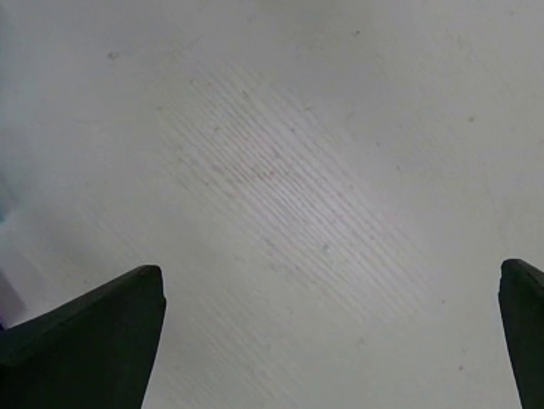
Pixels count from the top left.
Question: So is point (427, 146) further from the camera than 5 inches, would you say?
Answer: yes

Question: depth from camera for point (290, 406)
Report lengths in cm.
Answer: roughly 31.4 centimetres

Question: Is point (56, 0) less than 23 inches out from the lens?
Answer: yes

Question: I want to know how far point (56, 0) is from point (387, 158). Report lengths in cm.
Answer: roughly 18.5 centimetres

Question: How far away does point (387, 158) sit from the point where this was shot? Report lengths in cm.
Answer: roughly 32.8 centimetres

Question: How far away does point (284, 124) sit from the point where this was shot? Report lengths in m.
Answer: roughly 0.314 metres

